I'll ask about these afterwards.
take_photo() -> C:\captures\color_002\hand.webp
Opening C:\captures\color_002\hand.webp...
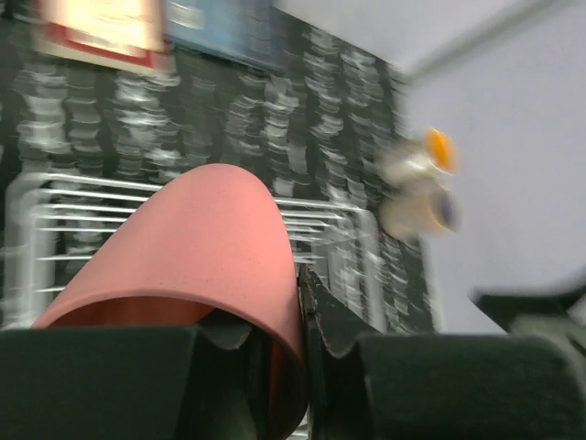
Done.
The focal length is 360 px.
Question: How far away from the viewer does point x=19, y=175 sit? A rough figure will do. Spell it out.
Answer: Thirty-six centimetres.

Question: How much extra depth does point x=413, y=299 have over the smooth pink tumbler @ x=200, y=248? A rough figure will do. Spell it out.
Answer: Sixty-five centimetres.

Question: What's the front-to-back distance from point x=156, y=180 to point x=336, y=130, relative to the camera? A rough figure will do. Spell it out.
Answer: Twenty-four centimetres.

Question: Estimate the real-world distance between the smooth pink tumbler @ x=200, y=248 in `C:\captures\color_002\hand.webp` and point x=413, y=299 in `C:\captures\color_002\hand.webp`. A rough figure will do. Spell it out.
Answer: Seventy-two centimetres.

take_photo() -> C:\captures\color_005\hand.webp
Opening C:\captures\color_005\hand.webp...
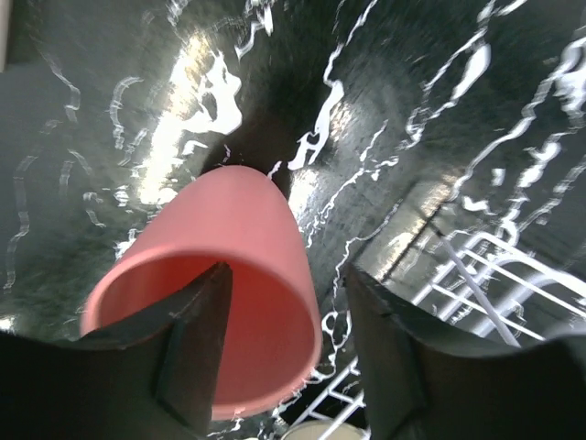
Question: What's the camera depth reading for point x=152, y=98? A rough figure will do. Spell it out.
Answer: Eighteen centimetres.

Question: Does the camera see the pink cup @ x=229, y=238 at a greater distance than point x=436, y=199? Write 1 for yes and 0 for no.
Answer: 0

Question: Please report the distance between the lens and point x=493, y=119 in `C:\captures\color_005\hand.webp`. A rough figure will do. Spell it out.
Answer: Nineteen centimetres.

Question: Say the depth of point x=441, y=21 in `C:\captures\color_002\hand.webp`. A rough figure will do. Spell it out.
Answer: Seventy-six centimetres.

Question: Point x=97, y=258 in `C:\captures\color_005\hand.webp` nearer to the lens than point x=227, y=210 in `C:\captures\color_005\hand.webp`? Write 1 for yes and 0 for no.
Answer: 0

